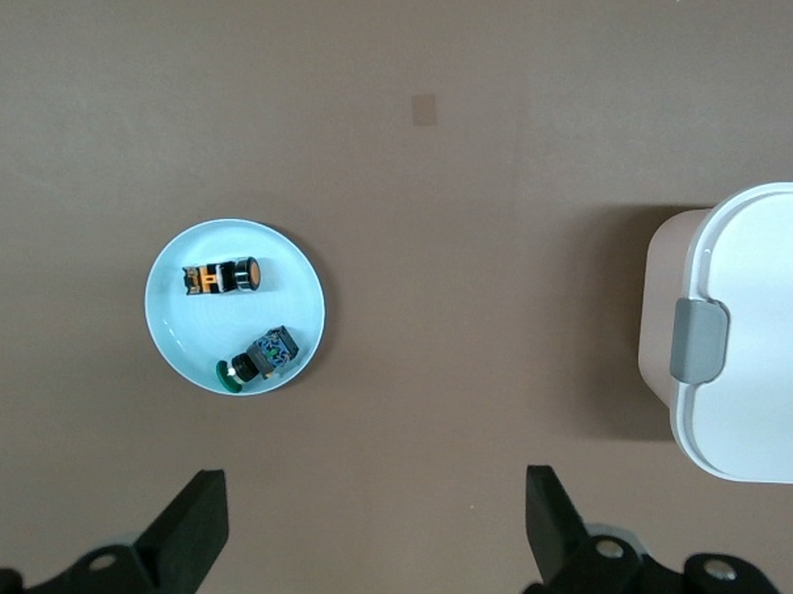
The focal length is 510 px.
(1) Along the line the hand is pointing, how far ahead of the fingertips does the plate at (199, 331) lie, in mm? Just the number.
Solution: 369
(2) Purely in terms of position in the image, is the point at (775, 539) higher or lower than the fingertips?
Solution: lower
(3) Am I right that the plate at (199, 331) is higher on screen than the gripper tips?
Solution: yes
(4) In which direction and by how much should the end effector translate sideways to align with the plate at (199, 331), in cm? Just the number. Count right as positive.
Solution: -21.4
